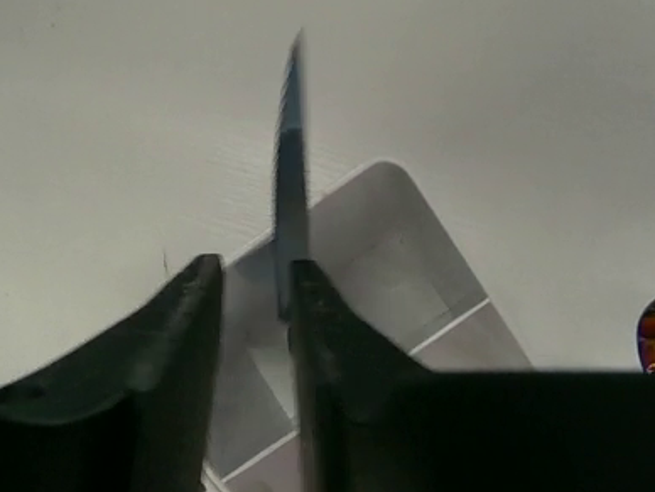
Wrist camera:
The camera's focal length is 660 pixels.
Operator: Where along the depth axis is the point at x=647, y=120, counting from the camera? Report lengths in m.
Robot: 0.299 metres
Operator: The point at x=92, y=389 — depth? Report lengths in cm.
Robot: 7.5 centimetres
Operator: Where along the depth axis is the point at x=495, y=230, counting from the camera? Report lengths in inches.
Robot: 11.9 inches
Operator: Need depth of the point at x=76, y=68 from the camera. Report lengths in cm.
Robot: 33.5 centimetres
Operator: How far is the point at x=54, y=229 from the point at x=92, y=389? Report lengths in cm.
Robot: 27.6 centimetres
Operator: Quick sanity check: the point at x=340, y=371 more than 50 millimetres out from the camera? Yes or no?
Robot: Yes
